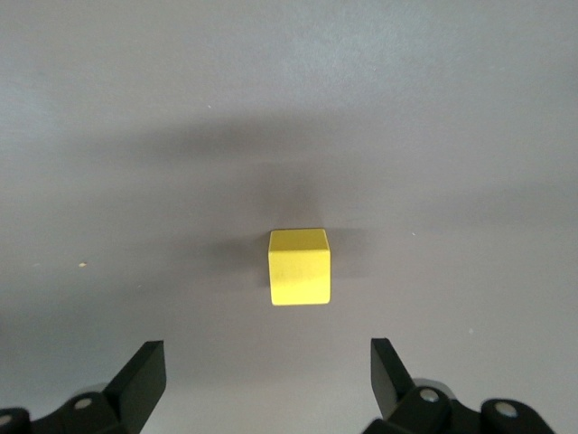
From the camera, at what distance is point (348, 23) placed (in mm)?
264

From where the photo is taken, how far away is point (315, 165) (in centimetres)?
30.1

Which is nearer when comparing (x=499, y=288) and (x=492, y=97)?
(x=492, y=97)

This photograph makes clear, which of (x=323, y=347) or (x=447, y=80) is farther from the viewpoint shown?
(x=323, y=347)

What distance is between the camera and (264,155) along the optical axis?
0.298 metres

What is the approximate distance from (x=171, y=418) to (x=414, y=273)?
318mm

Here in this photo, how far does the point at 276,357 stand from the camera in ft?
1.208

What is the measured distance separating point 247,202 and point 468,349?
0.898ft

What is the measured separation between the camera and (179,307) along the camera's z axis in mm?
350

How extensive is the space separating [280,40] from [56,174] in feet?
0.740

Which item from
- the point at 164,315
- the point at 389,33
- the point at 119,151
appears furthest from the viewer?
the point at 164,315

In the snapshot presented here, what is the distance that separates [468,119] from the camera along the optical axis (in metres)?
0.286

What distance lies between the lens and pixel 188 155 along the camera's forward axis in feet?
0.982

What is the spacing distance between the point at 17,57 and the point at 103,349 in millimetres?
283

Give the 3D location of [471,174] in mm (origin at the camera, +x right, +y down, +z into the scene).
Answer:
(156, -38, 301)

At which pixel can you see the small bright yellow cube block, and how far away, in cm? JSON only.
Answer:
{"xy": [300, 268], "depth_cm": 28.2}

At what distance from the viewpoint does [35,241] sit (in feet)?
1.074

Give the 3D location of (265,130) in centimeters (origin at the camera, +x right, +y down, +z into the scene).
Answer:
(-2.2, -7.3, 29.1)
